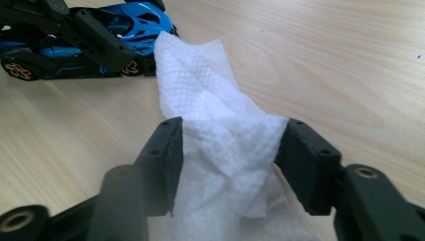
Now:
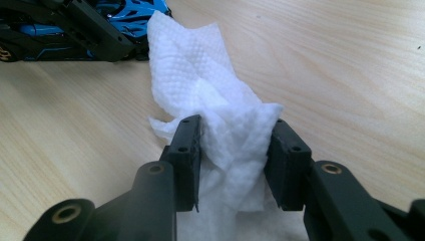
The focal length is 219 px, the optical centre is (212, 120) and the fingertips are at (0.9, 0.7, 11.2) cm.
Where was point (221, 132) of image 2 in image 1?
[227, 140]
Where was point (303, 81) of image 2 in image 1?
[305, 93]
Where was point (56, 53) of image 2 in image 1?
[72, 72]
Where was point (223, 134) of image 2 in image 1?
[228, 142]
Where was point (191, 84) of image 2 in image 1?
[196, 96]
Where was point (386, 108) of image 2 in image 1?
[387, 117]
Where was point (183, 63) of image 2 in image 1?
[188, 77]
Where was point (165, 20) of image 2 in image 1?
[171, 39]
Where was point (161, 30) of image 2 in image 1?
[167, 49]
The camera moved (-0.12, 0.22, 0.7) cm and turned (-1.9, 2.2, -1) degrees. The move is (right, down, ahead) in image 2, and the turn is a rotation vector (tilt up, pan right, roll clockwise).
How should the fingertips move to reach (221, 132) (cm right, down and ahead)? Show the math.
Same point in image 1: (227, 140)
Lens distortion: small
Corrected for the turn = (227, 140) rotated by (1.9, -2.2, 1) degrees = (218, 133)
Shift in x = 218 - 221 = -3 px, too small to triangulate
Depth: about 8.9 cm
Right of the camera = (x - centre x) * depth / focal length = (221 - 212) * 8.9 / 219 = 0.4 cm
Down from the camera = (y - centre y) * depth / focal length = (132 - 120) * 8.9 / 219 = 0.5 cm
From the fingertips = (right, down, depth) - fingertips = (0.4, 0.5, 8.9) - (0.9, 0.7, 11.2) = (-0.5, -0.2, -2.3) cm
Would closing now pinch that exact spot? yes
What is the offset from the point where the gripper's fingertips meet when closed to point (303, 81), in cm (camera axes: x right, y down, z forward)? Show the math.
Same point in image 1: (305, 93)
Lens distortion: small
Corrected for the turn = (305, 93) rotated by (1.9, -2.2, 1) degrees = (296, 88)
Shift in x = 296 - 303 = -7 px, too small to triangulate
Depth: about 13.6 cm
Right of the camera = (x - centre x) * depth / focal length = (303 - 212) * 13.6 / 219 = 5.7 cm
Down from the camera = (y - centre y) * depth / focal length = (81 - 120) * 13.6 / 219 = -2.4 cm
From the fingertips = (right, down, depth) - fingertips = (5.7, -2.4, 13.6) - (0.9, 0.7, 11.2) = (4.8, -3.1, 2.4) cm
Would closing now pinch that exact spot? no
